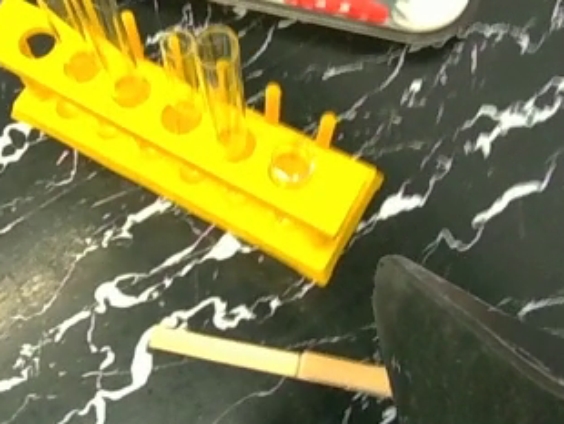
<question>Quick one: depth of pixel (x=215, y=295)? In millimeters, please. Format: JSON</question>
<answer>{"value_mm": 431}</answer>
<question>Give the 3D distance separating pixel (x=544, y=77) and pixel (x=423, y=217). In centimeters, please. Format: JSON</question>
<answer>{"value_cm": 13.0}</answer>
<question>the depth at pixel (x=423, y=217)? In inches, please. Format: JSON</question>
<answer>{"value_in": 17.8}</answer>
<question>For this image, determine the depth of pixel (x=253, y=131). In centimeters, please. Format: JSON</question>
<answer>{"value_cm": 36.8}</answer>
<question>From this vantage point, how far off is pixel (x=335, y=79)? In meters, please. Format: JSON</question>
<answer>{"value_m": 0.482}</answer>
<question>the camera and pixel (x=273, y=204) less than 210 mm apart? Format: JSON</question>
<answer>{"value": false}</answer>
